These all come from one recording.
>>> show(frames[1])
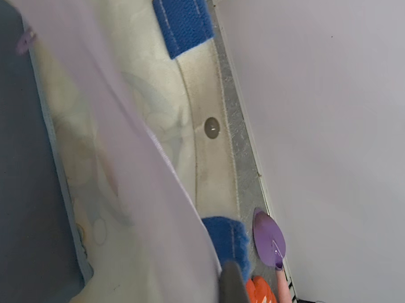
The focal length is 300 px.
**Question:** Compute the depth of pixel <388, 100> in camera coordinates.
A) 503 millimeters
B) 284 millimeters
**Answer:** A) 503 millimeters

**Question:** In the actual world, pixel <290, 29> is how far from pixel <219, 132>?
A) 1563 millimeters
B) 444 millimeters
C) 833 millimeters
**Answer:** B) 444 millimeters

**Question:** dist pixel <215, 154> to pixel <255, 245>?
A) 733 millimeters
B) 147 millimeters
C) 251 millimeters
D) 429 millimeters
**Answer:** D) 429 millimeters

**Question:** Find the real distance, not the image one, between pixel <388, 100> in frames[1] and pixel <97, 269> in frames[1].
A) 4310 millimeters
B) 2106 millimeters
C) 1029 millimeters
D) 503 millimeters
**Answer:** D) 503 millimeters

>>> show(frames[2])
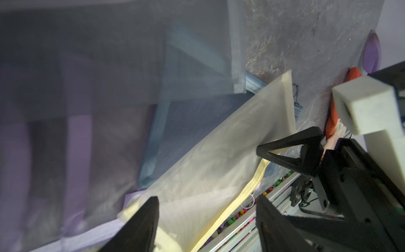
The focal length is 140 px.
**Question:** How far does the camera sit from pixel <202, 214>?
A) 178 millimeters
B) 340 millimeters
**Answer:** A) 178 millimeters

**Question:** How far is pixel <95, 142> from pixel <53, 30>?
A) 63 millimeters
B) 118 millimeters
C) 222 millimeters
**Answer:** A) 63 millimeters

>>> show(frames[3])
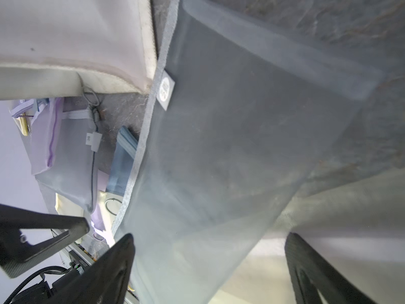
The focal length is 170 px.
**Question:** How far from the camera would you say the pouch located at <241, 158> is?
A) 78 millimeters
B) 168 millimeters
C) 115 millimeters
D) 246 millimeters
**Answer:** C) 115 millimeters

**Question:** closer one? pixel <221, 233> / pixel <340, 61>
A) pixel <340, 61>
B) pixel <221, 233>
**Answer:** A) pixel <340, 61>

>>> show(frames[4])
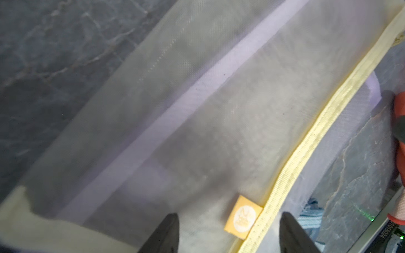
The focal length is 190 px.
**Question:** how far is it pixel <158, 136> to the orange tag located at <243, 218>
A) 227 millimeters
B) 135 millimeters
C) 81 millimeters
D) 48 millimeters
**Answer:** C) 81 millimeters

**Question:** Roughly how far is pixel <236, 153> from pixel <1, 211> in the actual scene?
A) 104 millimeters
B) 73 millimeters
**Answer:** A) 104 millimeters

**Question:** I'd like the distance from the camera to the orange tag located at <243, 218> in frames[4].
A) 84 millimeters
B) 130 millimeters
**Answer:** B) 130 millimeters

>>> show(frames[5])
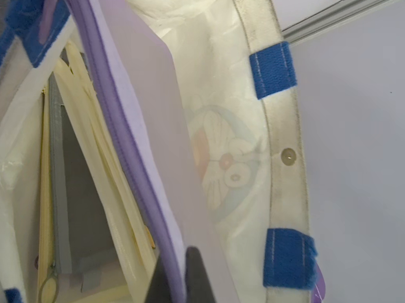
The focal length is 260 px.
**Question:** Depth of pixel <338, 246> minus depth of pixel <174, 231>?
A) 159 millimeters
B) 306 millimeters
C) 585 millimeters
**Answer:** C) 585 millimeters

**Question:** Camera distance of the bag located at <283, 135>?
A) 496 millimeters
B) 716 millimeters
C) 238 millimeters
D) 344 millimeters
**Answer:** C) 238 millimeters

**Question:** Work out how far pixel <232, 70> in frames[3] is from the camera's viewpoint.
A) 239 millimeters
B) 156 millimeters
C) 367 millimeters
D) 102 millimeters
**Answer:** D) 102 millimeters

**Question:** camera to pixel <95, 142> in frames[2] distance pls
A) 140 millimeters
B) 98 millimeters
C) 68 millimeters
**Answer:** B) 98 millimeters

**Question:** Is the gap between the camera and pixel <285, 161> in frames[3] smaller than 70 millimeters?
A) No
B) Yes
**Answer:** A) No

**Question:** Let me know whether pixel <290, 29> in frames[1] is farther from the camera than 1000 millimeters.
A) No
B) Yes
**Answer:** A) No

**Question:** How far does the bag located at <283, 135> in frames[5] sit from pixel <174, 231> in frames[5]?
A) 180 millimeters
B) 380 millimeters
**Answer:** A) 180 millimeters

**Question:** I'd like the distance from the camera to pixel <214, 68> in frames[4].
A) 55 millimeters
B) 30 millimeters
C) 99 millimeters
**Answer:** C) 99 millimeters

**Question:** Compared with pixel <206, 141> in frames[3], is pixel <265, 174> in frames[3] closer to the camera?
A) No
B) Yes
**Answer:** B) Yes

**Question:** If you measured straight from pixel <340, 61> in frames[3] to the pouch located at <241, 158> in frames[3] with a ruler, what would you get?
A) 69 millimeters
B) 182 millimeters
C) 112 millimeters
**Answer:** A) 69 millimeters

